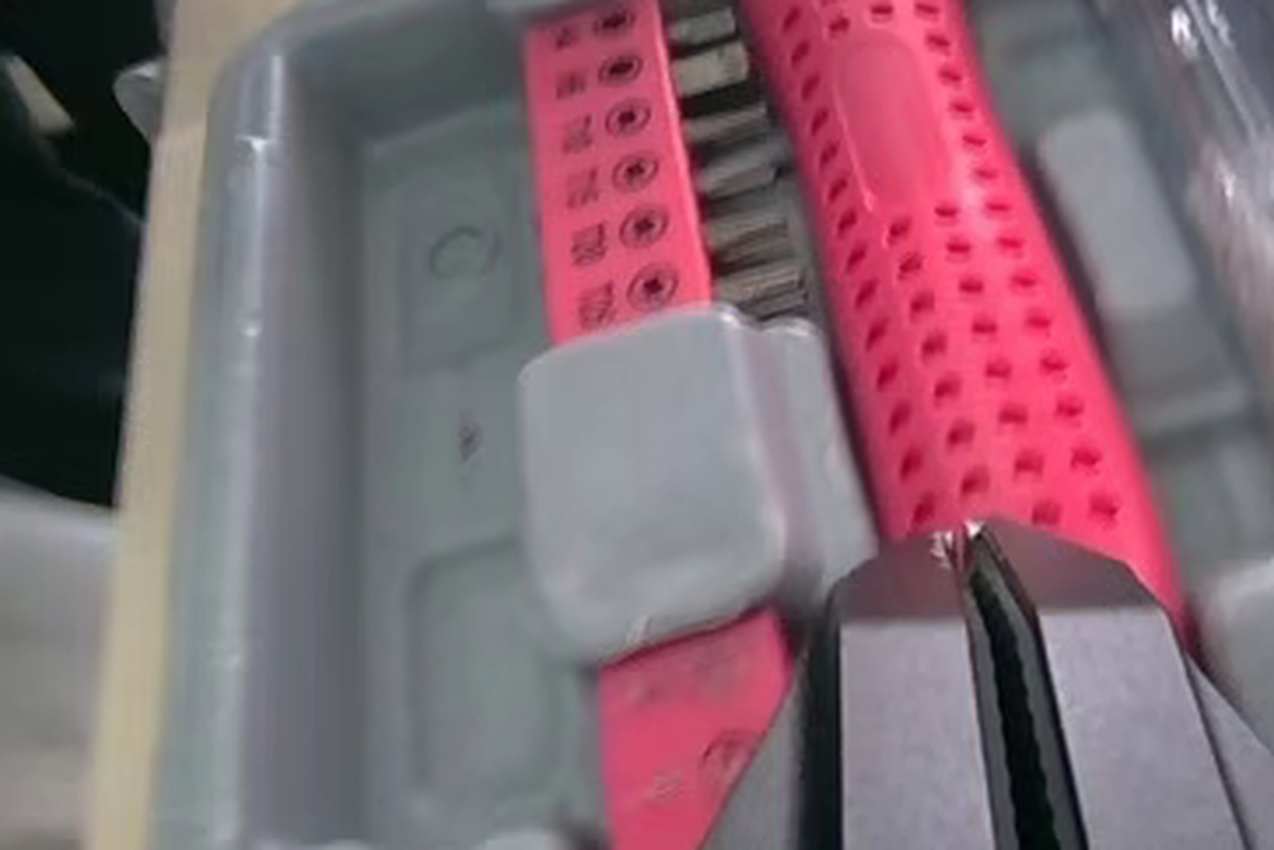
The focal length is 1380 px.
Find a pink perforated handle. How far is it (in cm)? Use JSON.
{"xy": [988, 414], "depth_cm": 11.0}
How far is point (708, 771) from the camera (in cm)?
10.5
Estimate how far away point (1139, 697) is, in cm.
7.4
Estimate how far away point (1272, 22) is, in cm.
13.2
